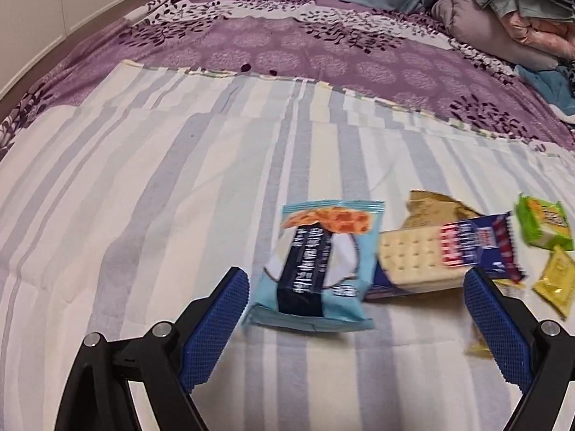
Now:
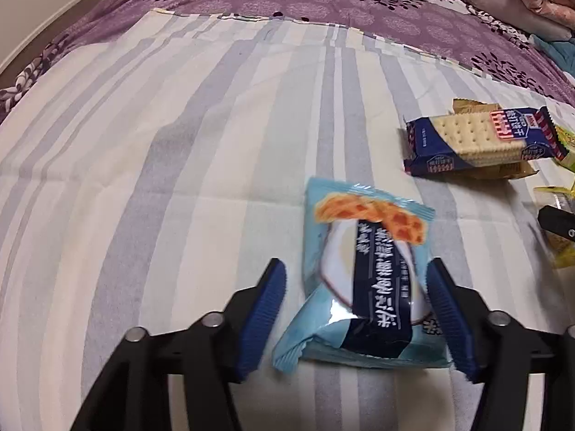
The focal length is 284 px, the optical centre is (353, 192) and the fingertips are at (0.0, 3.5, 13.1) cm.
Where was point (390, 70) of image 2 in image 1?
[347, 150]
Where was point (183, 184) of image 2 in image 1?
[131, 310]
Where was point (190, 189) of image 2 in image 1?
[138, 317]
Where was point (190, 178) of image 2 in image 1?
[136, 304]
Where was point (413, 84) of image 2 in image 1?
[371, 167]
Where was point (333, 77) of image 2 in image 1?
[281, 168]
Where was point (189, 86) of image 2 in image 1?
[137, 187]
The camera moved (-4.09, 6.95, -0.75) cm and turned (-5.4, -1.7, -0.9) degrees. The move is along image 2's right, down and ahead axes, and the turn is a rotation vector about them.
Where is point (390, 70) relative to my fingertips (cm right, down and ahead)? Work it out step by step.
Match in image 1: (347, 150)
Lens distortion: too large to triangulate
Depth by eye ~ 31.7 cm
Right of the camera ~ 4.4 cm
Down from the camera ~ -14.7 cm
From the fingertips = (right, down, depth) - fingertips = (4.4, -14.7, 31.7) - (0.0, 3.5, 13.1) = (4.4, -18.2, 18.6) cm
If I closed now, would that point be between the fingertips? no
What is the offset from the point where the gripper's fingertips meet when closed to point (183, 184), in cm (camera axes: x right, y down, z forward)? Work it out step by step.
Match in image 1: (131, 310)
Lens distortion: too large to triangulate
Depth by eye ~ 15.4 cm
Right of the camera ~ -10.6 cm
Down from the camera ~ -0.5 cm
From the fingertips = (right, down, depth) - fingertips = (-10.6, -0.5, 15.4) - (0.0, 3.5, 13.1) = (-10.6, -4.0, 2.3) cm
If I closed now, would that point be between the fingertips? no
